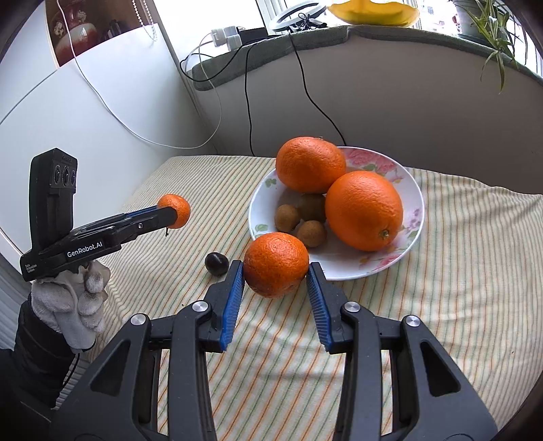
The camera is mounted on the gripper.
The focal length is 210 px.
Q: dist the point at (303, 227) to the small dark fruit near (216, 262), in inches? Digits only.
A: 3.6
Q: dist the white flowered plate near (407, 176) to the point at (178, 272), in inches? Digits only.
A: 11.1
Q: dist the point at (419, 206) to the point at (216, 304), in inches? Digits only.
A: 7.1
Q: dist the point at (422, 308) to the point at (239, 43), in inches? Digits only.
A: 21.9
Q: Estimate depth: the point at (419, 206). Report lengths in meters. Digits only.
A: 0.157
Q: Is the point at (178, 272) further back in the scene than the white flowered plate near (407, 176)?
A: yes
